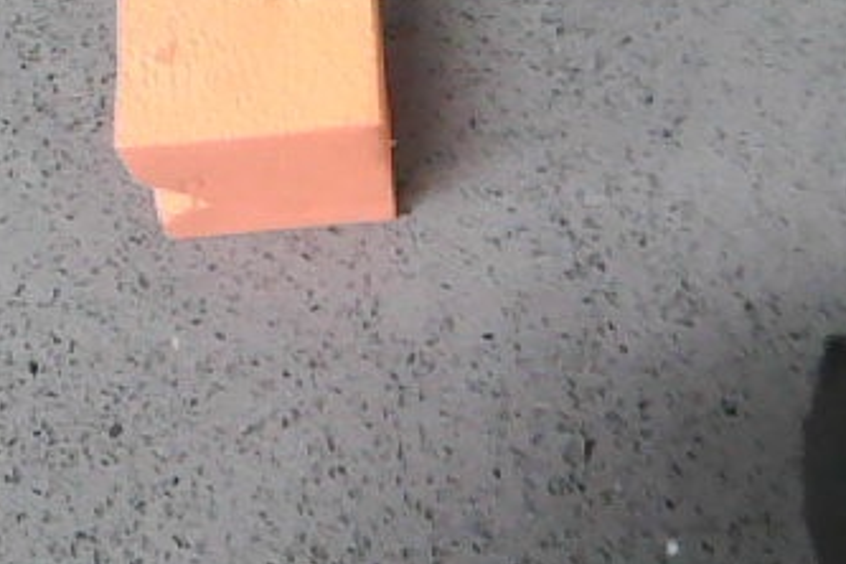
1. Compute the depth of the orange cube at (252,59) in camera coordinates. Measure in cm. Answer in JSON.
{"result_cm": 27.7}
2. State whether the orange cube at (252,59) appears left or right of the gripper. Answer in JSON.
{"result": "left"}
